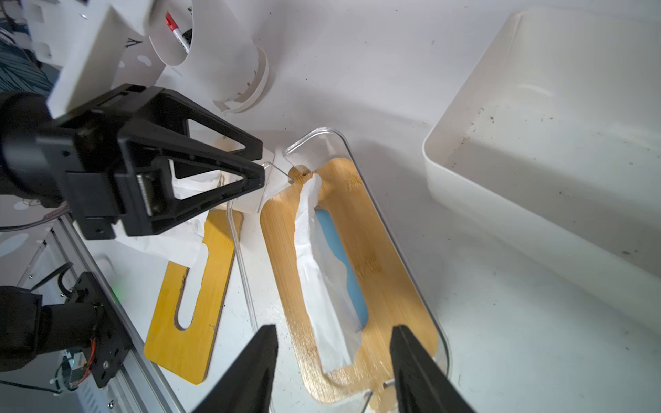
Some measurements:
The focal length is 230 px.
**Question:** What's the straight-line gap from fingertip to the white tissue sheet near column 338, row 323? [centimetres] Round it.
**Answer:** 4 cm.

